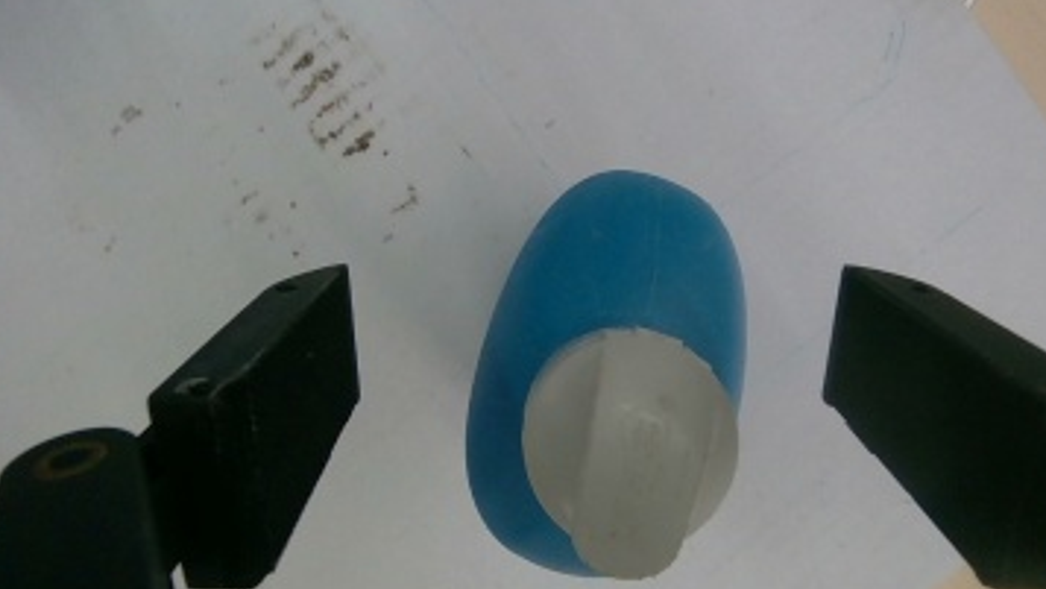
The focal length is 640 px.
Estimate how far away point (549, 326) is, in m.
0.12
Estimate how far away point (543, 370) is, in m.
0.10
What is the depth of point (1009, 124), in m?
0.29
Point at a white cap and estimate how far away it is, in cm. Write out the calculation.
Position in the image: (631, 414)
Edge pixels: (539, 374), (708, 515)
Span in the image = sqrt((708 - 539)**2 + (515 - 374)**2) = 220 px
Real span ~ 3.3 cm
Depth = focal length * real span / span in the image = 640 * 3.3 / 220 = 9.6 cm
